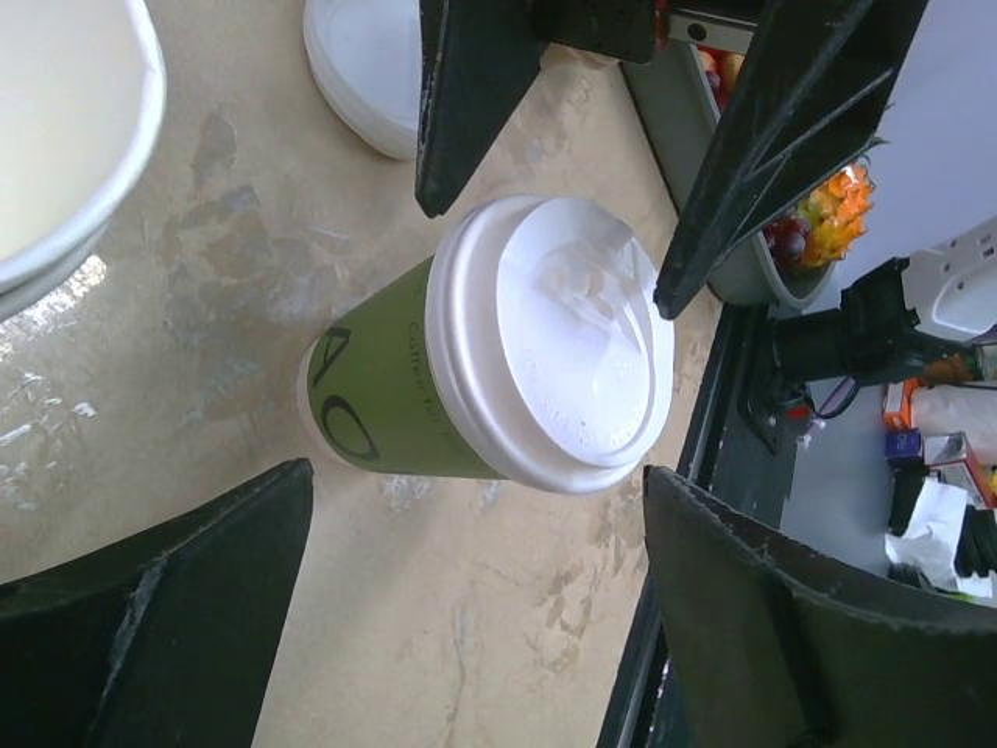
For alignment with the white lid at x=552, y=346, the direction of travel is right.
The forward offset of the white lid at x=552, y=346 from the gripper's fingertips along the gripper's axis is 1.2 inches.
